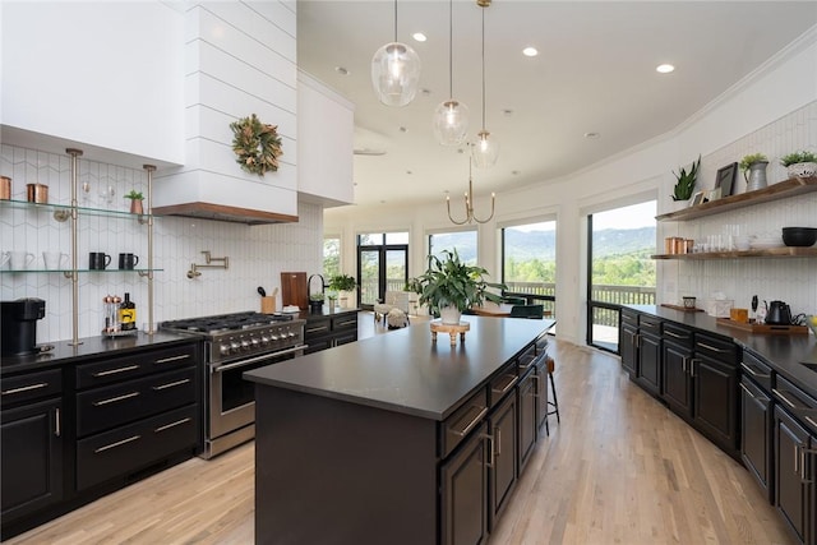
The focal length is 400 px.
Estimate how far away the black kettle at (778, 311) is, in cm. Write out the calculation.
Edges: (765, 318), (792, 318)
Real span ~ 20.6 cm
Apparent span = 792 - 765 = 27 px
Depth = focal length * real span / apparent span = 400 * 20.6 / 27 = 305.2 cm
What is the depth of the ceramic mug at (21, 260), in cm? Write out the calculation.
Edges: (9, 260), (34, 260)
Real span ~ 14.6 cm
Apparent span = 34 - 9 = 25 px
Depth = focal length * real span / apparent span = 400 * 14.6 / 25 = 233.6 cm
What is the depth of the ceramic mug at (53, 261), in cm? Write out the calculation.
Edges: (43, 260), (68, 260)
Real span ~ 16.4 cm
Apparent span = 68 - 43 = 25 px
Depth = focal length * real span / apparent span = 400 * 16.4 / 25 = 262.4 cm
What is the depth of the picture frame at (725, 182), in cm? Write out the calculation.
Edges: (737, 162), (714, 198)
Real span ~ 42.9 cm
Apparent span = sqrt((737 - 714)**2 + (198 - 162)**2) = 43 px
Depth = focal length * real span / apparent span = 400 * 42.9 / 43 = 399.1 cm
